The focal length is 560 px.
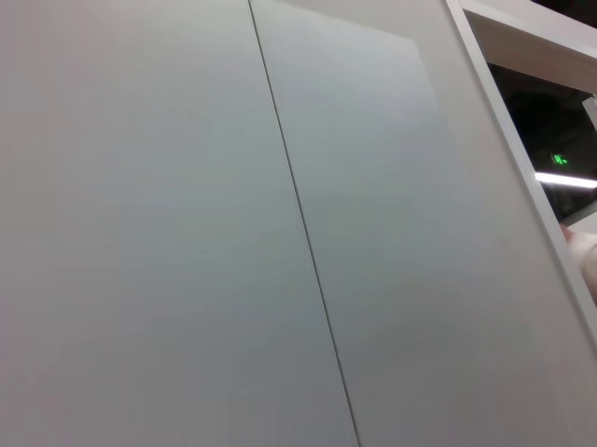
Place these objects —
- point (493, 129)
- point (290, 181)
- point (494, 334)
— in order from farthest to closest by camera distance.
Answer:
point (493, 129) > point (494, 334) > point (290, 181)

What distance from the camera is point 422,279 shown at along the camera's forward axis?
0.91m

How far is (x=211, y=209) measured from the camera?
742 millimetres

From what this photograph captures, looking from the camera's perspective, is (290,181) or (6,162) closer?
(6,162)

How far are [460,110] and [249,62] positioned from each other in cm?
50.8

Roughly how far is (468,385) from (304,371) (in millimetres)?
305

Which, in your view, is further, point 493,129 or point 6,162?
point 493,129

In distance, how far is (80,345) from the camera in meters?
0.59

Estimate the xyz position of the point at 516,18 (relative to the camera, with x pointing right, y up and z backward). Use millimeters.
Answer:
(609, 597, -1644)

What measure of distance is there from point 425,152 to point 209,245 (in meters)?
0.51

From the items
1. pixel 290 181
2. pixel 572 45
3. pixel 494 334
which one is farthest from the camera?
pixel 572 45

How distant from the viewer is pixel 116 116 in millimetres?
716

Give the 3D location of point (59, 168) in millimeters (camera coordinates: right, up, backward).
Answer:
(-281, 65, -652)

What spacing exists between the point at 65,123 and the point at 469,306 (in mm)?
679

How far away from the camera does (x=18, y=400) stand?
545mm

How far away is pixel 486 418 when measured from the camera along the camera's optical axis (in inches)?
34.61

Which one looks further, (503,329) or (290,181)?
(503,329)

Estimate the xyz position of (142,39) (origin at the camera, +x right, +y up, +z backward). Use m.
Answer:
(-0.224, 0.256, -0.786)

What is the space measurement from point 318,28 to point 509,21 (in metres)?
0.84

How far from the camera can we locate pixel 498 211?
111.9 cm

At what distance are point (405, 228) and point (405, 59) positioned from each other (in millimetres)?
394

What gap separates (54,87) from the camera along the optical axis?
68.5 cm

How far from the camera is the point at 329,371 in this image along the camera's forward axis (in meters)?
0.75
